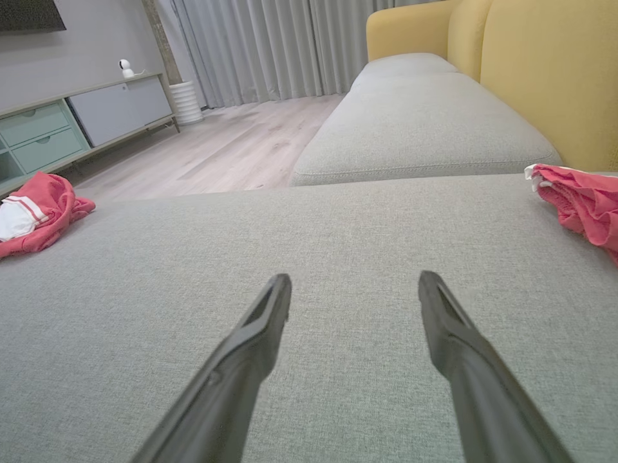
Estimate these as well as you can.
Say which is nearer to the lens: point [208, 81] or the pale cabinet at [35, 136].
pale cabinet at [35, 136]

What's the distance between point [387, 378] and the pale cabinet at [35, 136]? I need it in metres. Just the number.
2.44

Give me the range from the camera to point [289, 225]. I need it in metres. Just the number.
0.37

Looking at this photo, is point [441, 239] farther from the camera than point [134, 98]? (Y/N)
N.

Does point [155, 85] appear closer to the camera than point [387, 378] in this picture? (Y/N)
N.

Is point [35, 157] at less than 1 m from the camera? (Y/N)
N.

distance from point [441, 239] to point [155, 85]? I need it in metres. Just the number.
3.13

